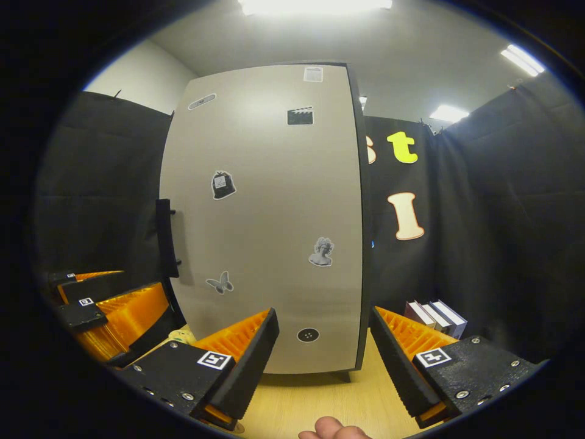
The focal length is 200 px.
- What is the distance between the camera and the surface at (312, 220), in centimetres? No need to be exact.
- 27 centimetres
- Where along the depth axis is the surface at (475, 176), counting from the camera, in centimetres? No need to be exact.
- 66 centimetres
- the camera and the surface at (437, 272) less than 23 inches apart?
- no
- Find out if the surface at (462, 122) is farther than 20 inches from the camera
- yes
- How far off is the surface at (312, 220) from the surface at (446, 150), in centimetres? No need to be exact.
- 123 centimetres
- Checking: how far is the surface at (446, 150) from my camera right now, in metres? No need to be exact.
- 0.88 metres
